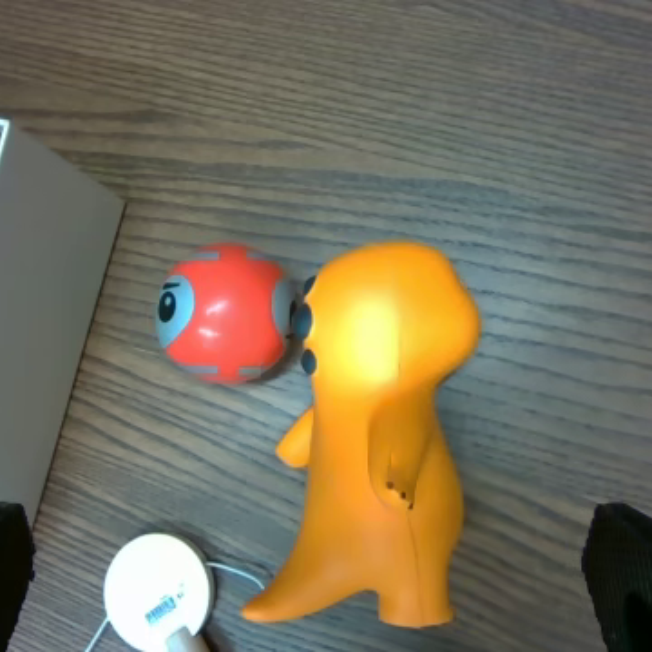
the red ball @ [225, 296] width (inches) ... 2.1
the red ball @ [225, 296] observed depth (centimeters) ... 22.6
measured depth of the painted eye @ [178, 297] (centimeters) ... 22.8
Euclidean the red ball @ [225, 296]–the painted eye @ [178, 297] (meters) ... 0.019
